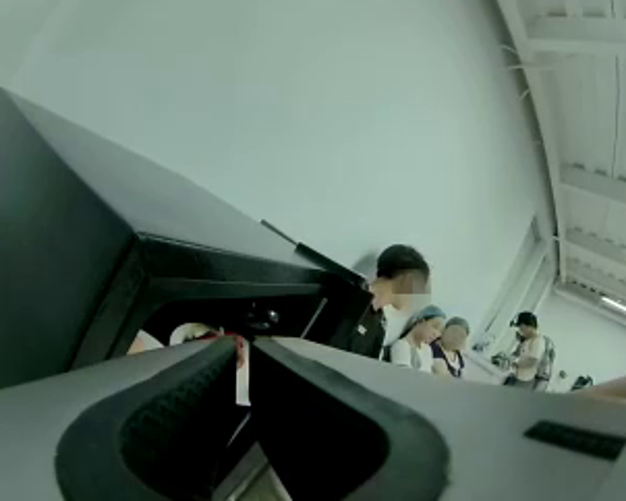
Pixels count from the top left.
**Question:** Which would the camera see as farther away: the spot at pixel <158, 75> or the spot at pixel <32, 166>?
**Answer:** The spot at pixel <158, 75>.

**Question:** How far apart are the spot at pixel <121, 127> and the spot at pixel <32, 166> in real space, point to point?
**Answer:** 64.2 cm.

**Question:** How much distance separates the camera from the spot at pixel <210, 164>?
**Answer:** 85.8 cm.

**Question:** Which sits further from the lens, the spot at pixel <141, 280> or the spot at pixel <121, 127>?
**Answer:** The spot at pixel <121, 127>.

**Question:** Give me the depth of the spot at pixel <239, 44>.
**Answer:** 74.4 cm.

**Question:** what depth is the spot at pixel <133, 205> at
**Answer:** 14.1 cm.

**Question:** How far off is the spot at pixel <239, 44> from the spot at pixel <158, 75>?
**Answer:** 25.8 cm.

